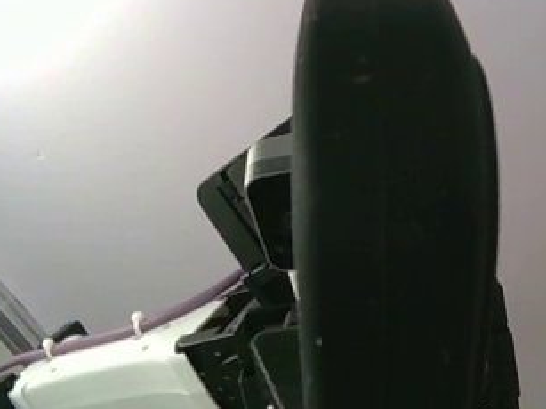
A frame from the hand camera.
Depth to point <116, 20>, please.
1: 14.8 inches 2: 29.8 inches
2: 29.8 inches
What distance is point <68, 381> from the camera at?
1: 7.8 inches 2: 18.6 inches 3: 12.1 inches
2: 18.6 inches
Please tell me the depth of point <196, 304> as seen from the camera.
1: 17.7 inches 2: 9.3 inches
1: 17.7 inches
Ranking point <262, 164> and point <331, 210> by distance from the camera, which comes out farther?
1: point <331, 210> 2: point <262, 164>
2: point <262, 164>
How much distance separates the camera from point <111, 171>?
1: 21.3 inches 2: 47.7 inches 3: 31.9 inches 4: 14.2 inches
3: 31.9 inches
